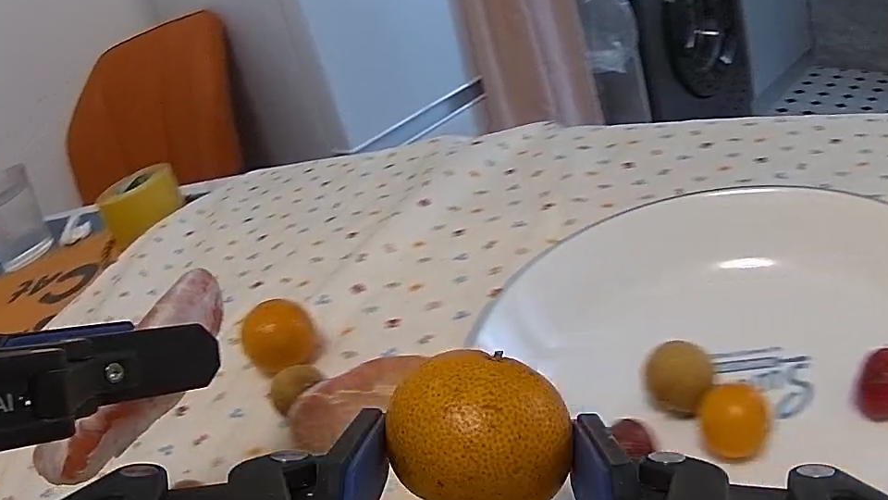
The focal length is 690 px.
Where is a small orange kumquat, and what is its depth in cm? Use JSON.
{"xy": [734, 420], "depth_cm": 20.9}
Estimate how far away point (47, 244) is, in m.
0.662
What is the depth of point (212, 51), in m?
1.065
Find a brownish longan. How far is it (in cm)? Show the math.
Position in the image: (679, 377)
Edge pixels: (658, 408), (695, 343)
Size in pixels = √((695 - 658)² + (408 - 343)²) = 75 px
Real size ≈ 2.7 cm
Distance = focal length · real size / size in pixels = 690 · 2.7 / 75 = 24.8 cm
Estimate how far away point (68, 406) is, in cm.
12.5
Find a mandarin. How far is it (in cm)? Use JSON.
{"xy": [480, 434], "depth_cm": 12.6}
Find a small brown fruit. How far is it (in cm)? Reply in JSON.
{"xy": [295, 388], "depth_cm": 29.6}
